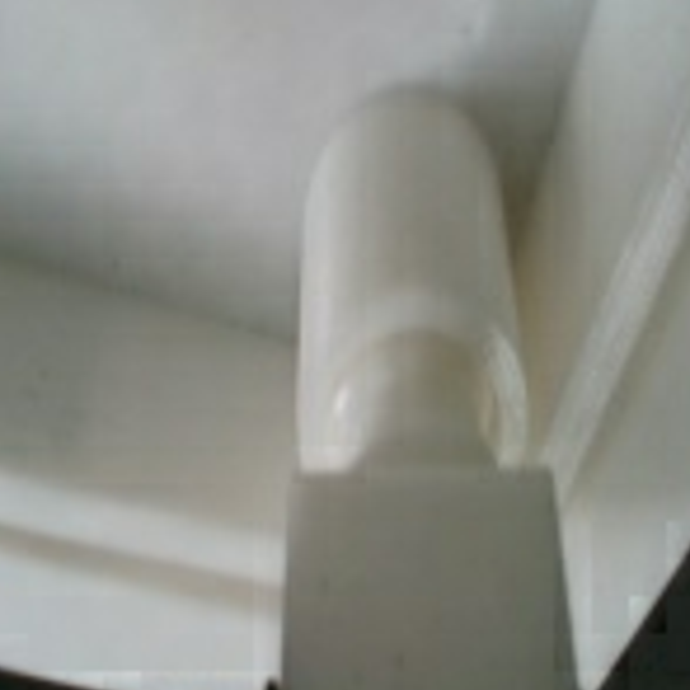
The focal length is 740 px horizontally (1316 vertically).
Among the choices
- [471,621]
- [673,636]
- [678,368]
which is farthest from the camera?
[673,636]

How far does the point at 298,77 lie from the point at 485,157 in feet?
0.099

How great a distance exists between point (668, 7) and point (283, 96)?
0.055 metres

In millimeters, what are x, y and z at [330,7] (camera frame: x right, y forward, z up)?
(-2, 109, 28)

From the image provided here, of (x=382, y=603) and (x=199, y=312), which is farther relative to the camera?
(x=199, y=312)

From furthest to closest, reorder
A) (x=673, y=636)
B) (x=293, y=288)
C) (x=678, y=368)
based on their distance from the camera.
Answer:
(x=673, y=636) → (x=293, y=288) → (x=678, y=368)

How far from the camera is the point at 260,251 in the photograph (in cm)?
12.5

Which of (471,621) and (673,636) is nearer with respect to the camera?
(471,621)

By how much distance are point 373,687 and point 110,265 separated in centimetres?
7.3

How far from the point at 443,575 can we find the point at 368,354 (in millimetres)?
19

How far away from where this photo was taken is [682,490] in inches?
4.42

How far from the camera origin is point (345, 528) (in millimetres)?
76

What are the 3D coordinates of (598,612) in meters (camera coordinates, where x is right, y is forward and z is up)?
(0.044, 0.126, -0.026)

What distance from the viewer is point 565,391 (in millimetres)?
105

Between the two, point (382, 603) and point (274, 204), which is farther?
point (274, 204)

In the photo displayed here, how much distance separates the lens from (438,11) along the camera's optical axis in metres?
0.110

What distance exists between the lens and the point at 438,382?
0.268ft

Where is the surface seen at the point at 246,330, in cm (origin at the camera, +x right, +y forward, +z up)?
(-1.7, 13.1, 0.1)

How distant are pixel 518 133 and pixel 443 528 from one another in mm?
54

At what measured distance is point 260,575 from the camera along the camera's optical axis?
11.7cm

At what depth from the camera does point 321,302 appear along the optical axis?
10.5cm

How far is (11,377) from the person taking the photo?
0.114 meters
